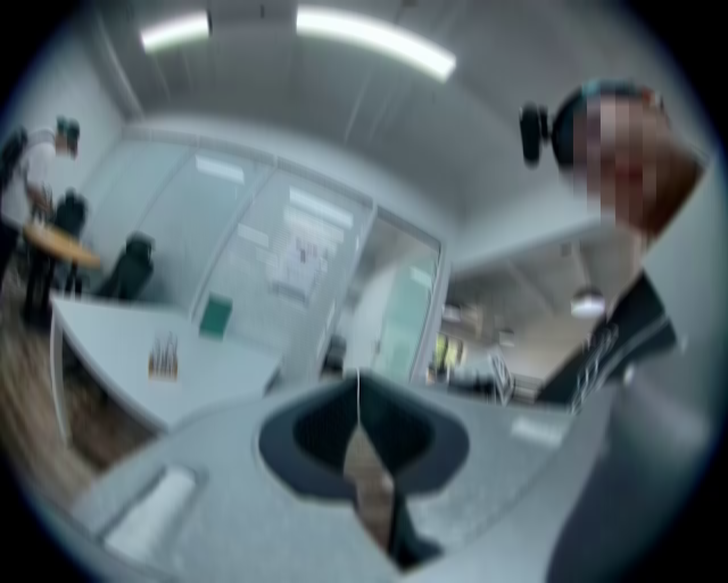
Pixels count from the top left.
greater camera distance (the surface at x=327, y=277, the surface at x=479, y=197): the surface at x=479, y=197
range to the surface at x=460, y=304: 4.15 m
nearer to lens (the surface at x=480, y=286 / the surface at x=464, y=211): the surface at x=464, y=211
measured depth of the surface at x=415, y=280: 1.86 m
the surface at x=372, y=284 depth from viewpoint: 1.73 m
